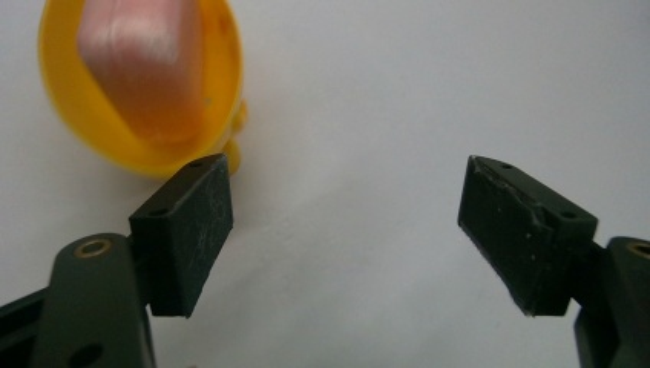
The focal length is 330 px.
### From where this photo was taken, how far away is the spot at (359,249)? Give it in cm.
16.2 cm.

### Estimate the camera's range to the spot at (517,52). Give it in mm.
259 mm.

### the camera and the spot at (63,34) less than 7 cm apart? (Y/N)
N.

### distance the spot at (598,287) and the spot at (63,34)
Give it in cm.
19.2 cm.

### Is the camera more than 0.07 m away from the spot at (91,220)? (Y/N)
Y.

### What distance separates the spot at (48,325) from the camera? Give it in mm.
52 mm.

